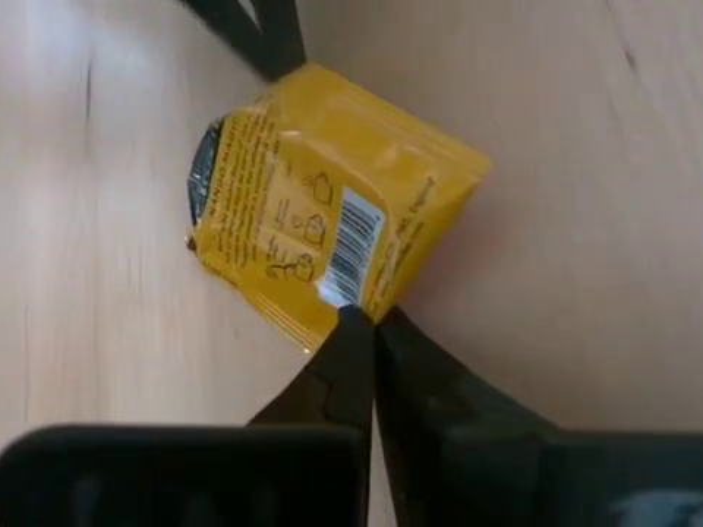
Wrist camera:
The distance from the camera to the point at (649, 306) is 8.7 cm.
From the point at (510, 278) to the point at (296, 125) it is 5.7 cm.
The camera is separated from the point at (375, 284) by 10.0 cm.
